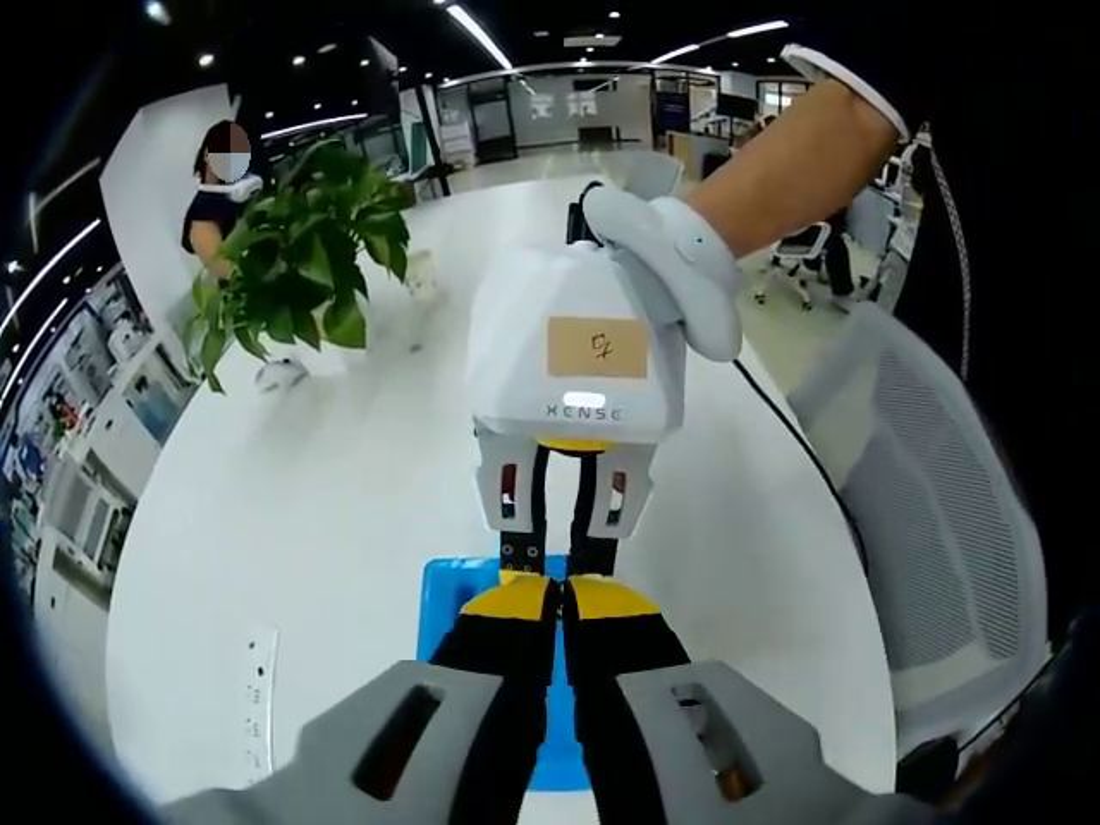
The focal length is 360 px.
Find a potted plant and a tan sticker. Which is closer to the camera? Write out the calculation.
Potted plant: at (296, 284), depth ≈ 33.2 cm
Tan sticker: at (586, 348), depth ≈ 9.0 cm
Comparison: 9.0 < 33.2
Closer to the camera: tan sticker
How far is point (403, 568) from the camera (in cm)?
28.7
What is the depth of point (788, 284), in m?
1.889
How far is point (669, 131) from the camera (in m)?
3.589
